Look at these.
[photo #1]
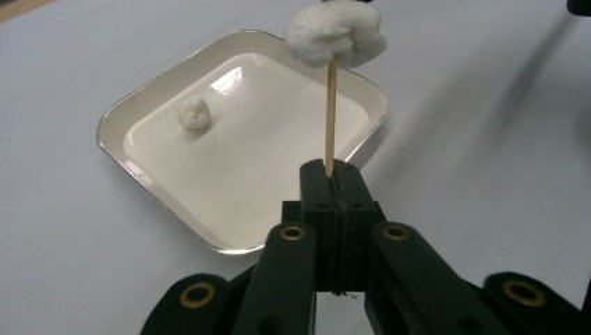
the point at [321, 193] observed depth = 3.4 inches.
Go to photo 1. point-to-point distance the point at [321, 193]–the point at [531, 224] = 5.9 inches.
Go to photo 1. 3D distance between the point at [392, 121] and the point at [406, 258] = 6.6 inches.
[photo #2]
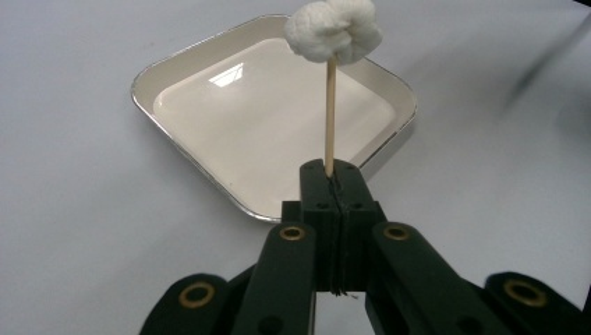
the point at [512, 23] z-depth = 12.8 inches.
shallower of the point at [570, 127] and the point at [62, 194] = The point at [62, 194].
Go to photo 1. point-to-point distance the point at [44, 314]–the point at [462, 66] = 12.5 inches.
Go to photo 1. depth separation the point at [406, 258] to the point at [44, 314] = 3.5 inches.
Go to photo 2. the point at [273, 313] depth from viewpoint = 2.0 inches.
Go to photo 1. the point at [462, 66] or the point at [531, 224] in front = The point at [531, 224].
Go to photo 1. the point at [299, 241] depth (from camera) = 2.7 inches.
